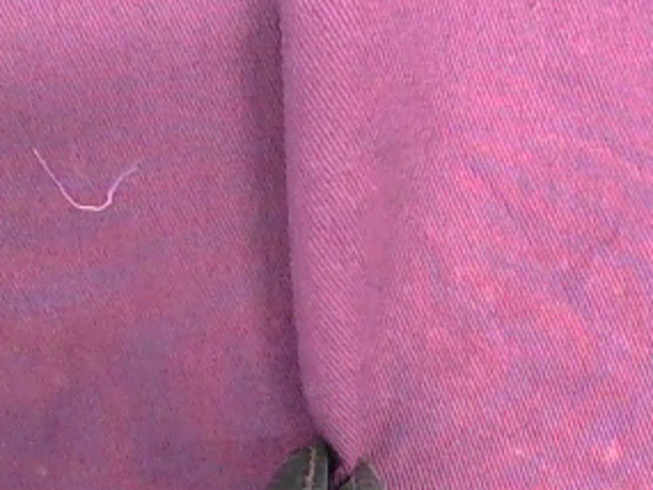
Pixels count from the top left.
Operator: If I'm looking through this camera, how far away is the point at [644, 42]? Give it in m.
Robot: Roughly 0.141 m.
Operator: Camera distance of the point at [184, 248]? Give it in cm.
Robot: 14.2 cm.
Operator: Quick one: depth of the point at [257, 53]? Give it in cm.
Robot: Its depth is about 14.2 cm.
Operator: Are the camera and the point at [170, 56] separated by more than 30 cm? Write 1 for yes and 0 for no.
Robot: 0
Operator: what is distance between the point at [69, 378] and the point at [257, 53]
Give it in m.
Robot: About 0.058 m.
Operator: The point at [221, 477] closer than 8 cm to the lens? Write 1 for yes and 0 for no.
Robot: 0
